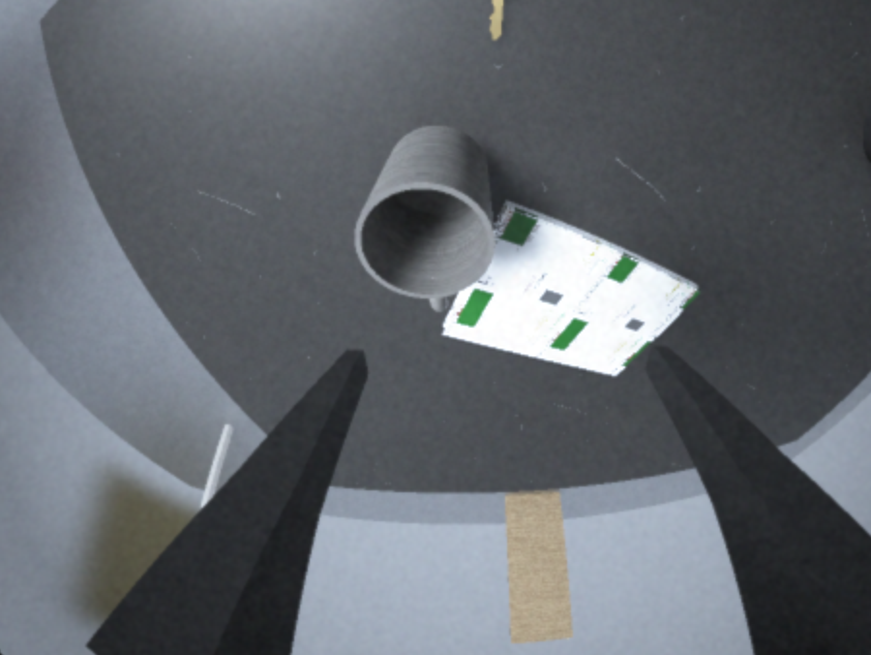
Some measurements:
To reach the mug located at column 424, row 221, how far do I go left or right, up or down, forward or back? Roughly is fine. left: 5 centimetres, then up: 1 centimetre, then forward: 15 centimetres
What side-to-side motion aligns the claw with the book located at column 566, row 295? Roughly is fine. right: 6 centimetres
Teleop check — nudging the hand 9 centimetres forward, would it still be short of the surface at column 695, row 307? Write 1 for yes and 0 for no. 1
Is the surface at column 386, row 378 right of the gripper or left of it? left
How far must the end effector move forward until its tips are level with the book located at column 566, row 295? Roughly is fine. 18 centimetres
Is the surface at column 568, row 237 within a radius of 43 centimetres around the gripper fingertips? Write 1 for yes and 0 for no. 1
